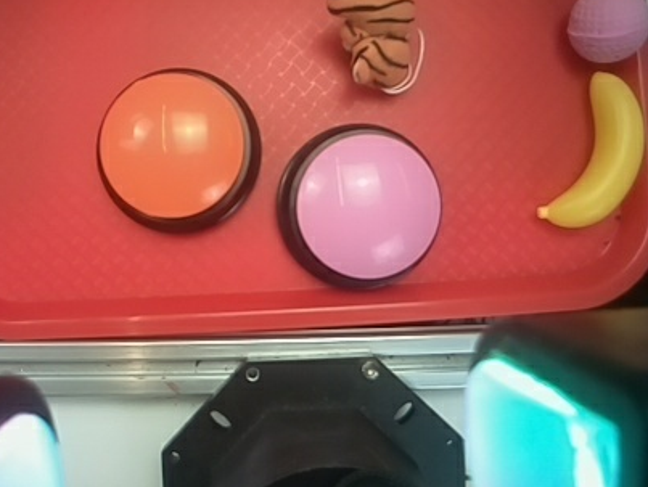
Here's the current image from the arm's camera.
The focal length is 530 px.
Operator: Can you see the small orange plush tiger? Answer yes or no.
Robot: Yes.
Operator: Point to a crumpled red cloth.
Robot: Crumpled red cloth not found.
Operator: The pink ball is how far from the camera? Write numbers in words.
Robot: Twenty-seven centimetres.
